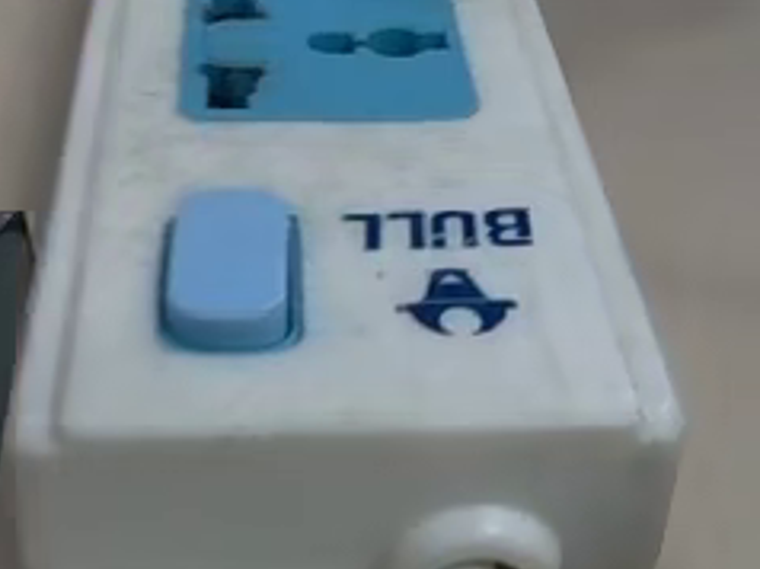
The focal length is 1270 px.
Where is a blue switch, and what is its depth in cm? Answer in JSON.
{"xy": [234, 241], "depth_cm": 11.6}
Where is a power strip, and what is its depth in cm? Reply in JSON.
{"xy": [340, 343], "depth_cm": 11.0}
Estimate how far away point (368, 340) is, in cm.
11.0
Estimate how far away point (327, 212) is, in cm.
12.4
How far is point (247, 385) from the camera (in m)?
0.106
